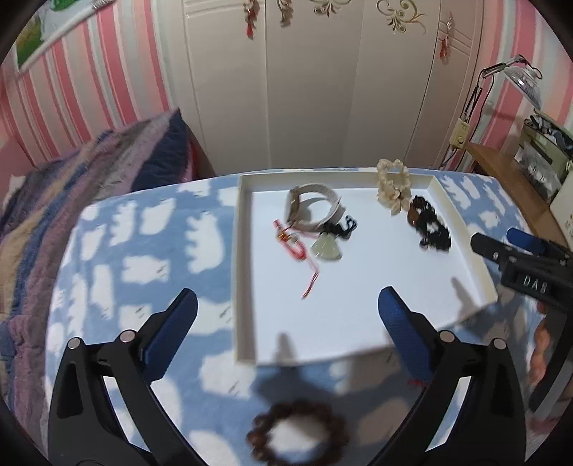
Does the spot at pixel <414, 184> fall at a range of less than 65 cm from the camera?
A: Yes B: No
A

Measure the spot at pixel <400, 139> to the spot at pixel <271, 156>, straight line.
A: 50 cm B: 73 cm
B

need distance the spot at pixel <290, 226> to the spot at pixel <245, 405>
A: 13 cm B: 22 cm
B

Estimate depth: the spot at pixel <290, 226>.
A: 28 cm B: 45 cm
A

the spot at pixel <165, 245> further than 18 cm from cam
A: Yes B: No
A

